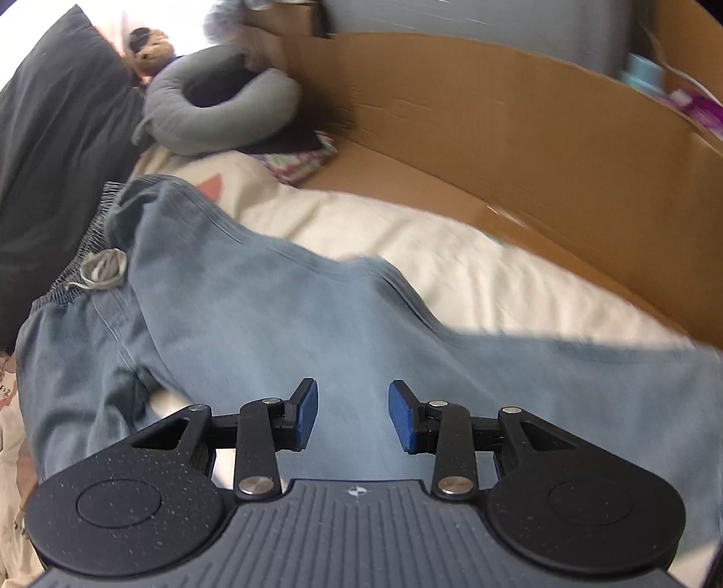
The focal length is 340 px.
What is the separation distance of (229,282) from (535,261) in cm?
32.8

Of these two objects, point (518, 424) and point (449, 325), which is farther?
point (449, 325)

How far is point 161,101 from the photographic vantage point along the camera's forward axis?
419 mm

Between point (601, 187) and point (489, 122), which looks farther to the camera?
point (489, 122)

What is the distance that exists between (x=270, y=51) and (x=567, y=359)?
686mm

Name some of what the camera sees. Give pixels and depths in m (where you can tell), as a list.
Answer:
- grey neck pillow (226,117): 0.445 m
- dark pillow (53,133)
- bedsheet (409,234): 0.371 m
- trousers (271,316): 0.299 m
- cardboard wall (521,111): 0.312 m
- stuffed toy (151,51): 0.448 m

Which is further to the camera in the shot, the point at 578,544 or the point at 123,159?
the point at 123,159

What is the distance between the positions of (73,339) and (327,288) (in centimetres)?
33.1

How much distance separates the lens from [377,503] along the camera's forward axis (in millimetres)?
50

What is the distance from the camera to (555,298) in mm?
301

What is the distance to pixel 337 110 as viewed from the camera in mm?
575

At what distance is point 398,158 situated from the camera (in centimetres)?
52.0

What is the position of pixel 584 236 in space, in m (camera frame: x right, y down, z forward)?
(0.260, -0.069, 0.329)

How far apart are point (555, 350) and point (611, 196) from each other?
17.8cm

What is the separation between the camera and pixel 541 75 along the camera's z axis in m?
0.26

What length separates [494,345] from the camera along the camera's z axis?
27.0cm

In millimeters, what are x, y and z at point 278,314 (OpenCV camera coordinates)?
(-75, 19, 299)

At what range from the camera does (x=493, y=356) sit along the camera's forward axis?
263 mm
